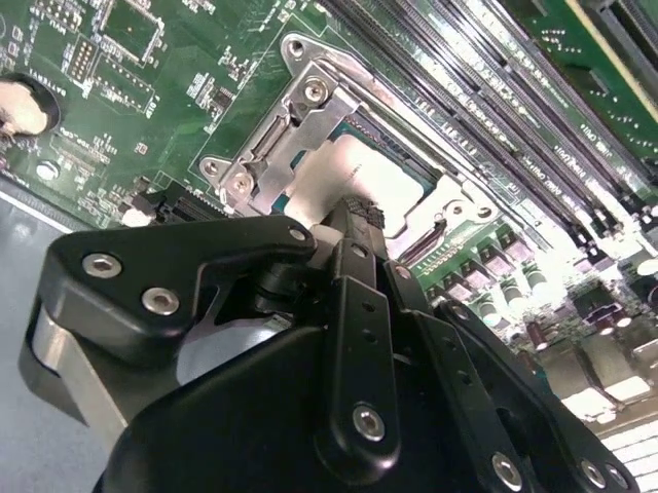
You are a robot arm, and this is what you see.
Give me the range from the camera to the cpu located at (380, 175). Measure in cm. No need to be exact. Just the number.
15
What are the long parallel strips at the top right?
They are memory slots on the motherboard.
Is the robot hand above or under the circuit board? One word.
Above
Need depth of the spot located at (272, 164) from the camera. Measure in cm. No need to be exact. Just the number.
15
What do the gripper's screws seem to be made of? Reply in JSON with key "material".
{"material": "metal"}
